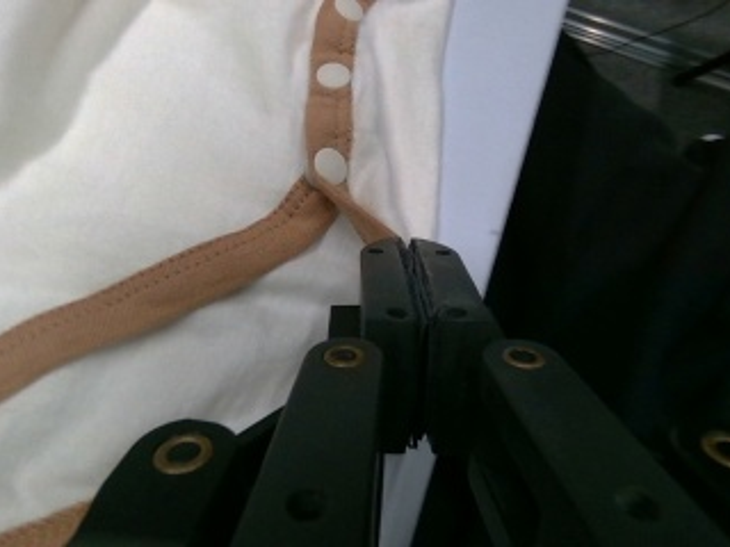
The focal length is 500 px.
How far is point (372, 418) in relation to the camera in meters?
0.060

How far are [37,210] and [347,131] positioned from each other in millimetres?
78

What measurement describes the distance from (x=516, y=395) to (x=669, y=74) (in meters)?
1.194

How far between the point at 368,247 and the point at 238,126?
57mm

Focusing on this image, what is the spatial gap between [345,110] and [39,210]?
80 mm

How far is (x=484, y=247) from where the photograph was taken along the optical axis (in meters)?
0.117

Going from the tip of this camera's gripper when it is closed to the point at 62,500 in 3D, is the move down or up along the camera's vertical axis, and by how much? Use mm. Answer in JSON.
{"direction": "down", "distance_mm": 37}

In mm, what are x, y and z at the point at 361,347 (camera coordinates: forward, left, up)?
(74, 0, -11)

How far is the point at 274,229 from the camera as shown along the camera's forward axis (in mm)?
121

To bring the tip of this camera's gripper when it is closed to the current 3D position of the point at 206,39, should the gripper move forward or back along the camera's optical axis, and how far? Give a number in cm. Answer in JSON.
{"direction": "forward", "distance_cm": 2.9}

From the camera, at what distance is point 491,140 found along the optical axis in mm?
135

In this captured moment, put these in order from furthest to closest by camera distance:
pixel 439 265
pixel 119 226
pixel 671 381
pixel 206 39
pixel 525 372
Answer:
1. pixel 671 381
2. pixel 206 39
3. pixel 119 226
4. pixel 439 265
5. pixel 525 372

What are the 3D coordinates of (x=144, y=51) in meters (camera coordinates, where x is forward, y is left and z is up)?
(0.139, 0.062, 0.062)

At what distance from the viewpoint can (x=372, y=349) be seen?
0.243ft

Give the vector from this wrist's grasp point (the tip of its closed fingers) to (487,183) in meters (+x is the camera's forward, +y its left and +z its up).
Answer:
(0.016, -0.021, 0.031)

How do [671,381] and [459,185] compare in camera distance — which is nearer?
[459,185]

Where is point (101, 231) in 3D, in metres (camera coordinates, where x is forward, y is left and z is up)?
(0.117, 0.062, 0.010)

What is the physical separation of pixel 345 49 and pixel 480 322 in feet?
0.327

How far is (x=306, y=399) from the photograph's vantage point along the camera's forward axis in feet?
0.209

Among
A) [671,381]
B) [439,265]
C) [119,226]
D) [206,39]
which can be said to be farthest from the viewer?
[671,381]

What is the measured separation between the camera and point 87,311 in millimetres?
109

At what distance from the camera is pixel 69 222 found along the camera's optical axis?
0.116 metres

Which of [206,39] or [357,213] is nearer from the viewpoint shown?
[357,213]

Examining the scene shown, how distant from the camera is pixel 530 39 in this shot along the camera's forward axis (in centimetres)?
15.2

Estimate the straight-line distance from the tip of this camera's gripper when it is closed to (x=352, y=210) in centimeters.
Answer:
2.6

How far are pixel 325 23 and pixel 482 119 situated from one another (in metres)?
0.054
